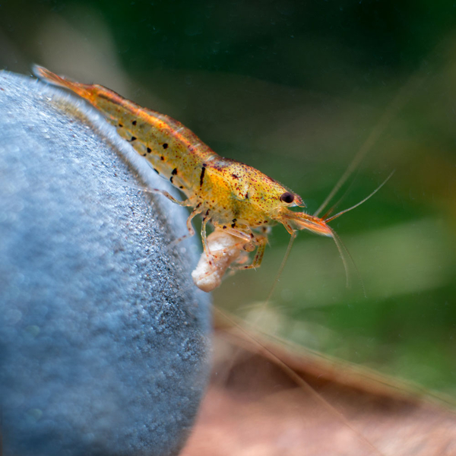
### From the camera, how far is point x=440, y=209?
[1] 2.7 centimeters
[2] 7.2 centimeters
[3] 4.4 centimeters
[3]

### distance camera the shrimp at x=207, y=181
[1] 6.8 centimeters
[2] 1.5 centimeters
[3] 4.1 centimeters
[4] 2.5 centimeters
[3]

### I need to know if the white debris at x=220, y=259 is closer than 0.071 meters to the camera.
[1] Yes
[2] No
[1]

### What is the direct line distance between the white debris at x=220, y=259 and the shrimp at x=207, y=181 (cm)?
0.8 centimeters

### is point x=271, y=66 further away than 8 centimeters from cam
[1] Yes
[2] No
[2]

